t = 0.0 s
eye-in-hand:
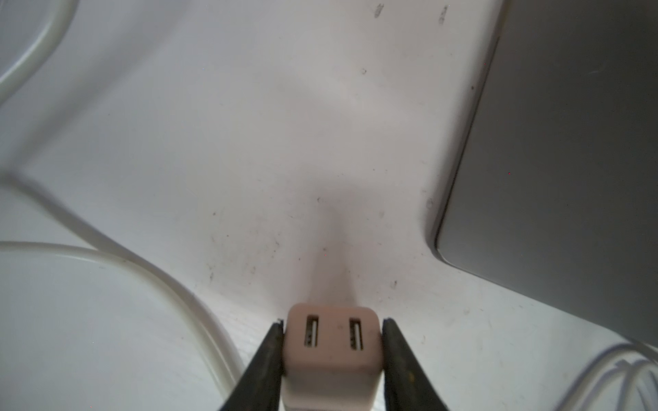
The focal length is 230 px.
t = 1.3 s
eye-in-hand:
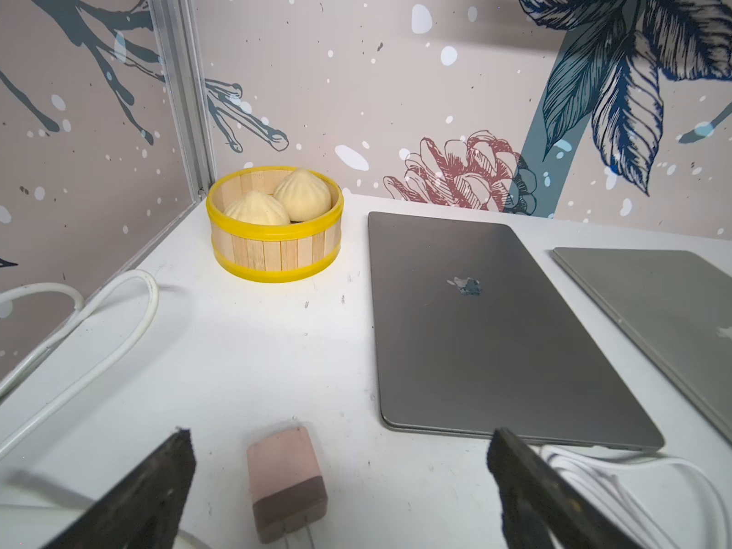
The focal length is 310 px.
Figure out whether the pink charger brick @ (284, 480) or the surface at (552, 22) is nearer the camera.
The pink charger brick @ (284, 480).
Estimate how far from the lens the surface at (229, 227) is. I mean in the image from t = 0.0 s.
0.13 m.
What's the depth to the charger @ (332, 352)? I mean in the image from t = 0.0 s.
0.08 m.
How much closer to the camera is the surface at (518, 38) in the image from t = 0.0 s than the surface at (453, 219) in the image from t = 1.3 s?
0.35 m.
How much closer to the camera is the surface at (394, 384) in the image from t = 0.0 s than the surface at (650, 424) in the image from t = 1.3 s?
0.19 m.
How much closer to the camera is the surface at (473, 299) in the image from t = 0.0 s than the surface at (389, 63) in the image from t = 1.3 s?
0.32 m.
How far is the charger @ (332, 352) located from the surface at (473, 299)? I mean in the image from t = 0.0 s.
0.09 m.
